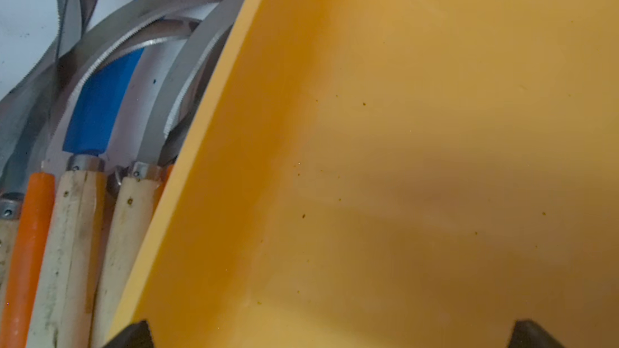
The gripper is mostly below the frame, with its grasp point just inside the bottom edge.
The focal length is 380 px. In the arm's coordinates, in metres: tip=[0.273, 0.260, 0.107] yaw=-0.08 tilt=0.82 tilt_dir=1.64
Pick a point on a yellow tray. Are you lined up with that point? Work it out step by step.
Yellow tray: at (547, 103)
Going straight down, the gripper lands at: (367, 312)
Error right in the picture ~ 0.095 m
Error up in the picture ~ 0.094 m
Picture right, in the arm's axes = (cos(yaw), sin(yaw)) = (cos(-0.08), sin(-0.08)) = (0.997, -0.080)
Picture up, in the arm's axes = (-sin(yaw), cos(yaw)) = (0.080, 0.997)
Move = error right * picture right + error up * picture up = 0.095 * (0.997, -0.080) + 0.094 * (0.080, 0.997) = (0.102, 0.086) m
Target = tip + move = (0.273, 0.260) + (0.102, 0.086) = (0.375, 0.346) m
Distance to move = sqrt(0.102**2 + 0.086**2) = 0.133 m
Lined up (within 0.02 m)? 0.133 >= 0.02, so no
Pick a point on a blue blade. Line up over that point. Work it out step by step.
Blue blade: at (95, 112)
Going straight down, the gripper lands at: (367, 312)
Error right in the picture ~ -0.149 m
Error up in the picture ~ 0.094 m
Picture right, in the arm's axes = (cos(yaw), sin(yaw)) = (cos(-0.08), sin(-0.08)) = (0.997, -0.080)
Picture up, in the arm's axes = (-sin(yaw), cos(yaw)) = (0.080, 0.997)
Move = error right * picture right + error up * picture up = -0.149 * (0.997, -0.080) + 0.094 * (0.080, 0.997) = (-0.141, 0.106) m
Target = tip + move = (0.273, 0.260) + (-0.141, 0.106) = (0.132, 0.366) m
Distance to move = sqrt((-0.141)**2 + 0.106**2) = 0.176 m
Lined up before the move (within 0.02 m)? 0.176 >= 0.02, so no
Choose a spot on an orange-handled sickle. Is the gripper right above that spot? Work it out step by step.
Orange-handled sickle: at (36, 215)
Going straight down, the gripper lands at: (367, 312)
Error right in the picture ~ -0.161 m
Error up in the picture ~ 0.040 m
Picture right, in the arm's axes = (cos(yaw), sin(yaw)) = (cos(-0.08), sin(-0.08)) = (0.997, -0.080)
Picture up, in the arm's axes = (-sin(yaw), cos(yaw)) = (0.080, 0.997)
Move = error right * picture right + error up * picture up = -0.161 * (0.997, -0.080) + 0.040 * (0.080, 0.997) = (-0.157, 0.053) m
Target = tip + move = (0.273, 0.260) + (-0.157, 0.053) = (0.116, 0.313) m
Distance to move = sqrt((-0.157)**2 + 0.053**2) = 0.166 m
Lined up (within 0.02 m)? 0.166 >= 0.02, so no
